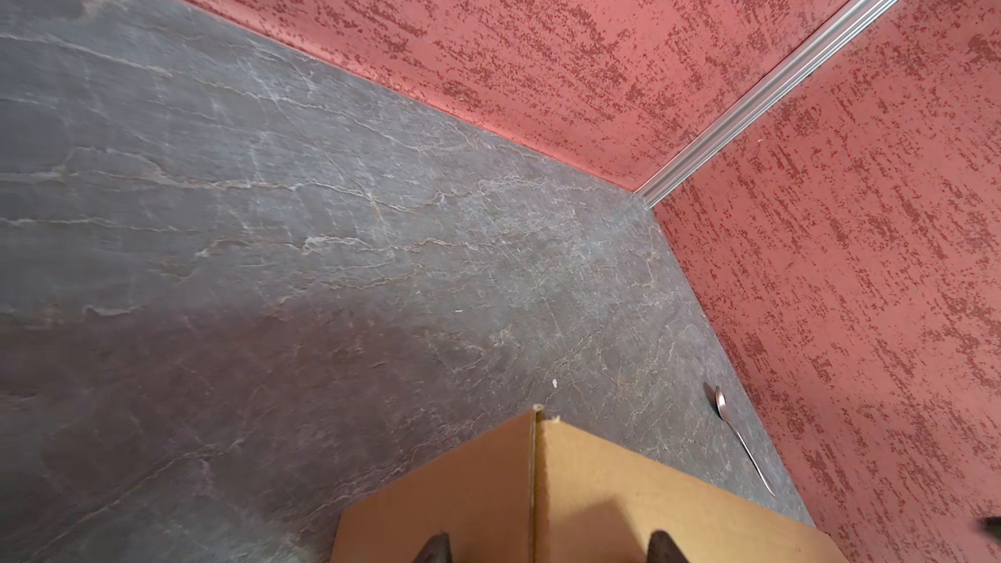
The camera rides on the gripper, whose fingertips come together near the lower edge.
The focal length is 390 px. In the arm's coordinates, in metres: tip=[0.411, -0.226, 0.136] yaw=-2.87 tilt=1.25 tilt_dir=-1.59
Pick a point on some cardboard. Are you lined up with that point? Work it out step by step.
Cardboard: at (550, 505)
Going straight down, the gripper lands at: (545, 559)
Gap right in the image ≈ -0.009 m
Gap up in the image ≈ 0.007 m
Image right, in the arm's axes = (cos(yaw), sin(yaw)) = (cos(-2.87), sin(-2.87)) = (-0.963, -0.268)
Image up, in the arm's axes = (-sin(yaw), cos(yaw)) = (0.268, -0.963)
Move = gap right × image right + gap up × image up = -0.009 × (-0.963, -0.268) + 0.007 × (0.268, -0.963) = (0.011, -0.004) m
Goal = tip + move = (0.411, -0.226) + (0.011, -0.004) = (0.422, -0.230) m
Length of the move = √(0.011² + (-0.004)²) = 0.012 m
Lined up (within 0.02 m)? 0.012 < 0.02, so yes
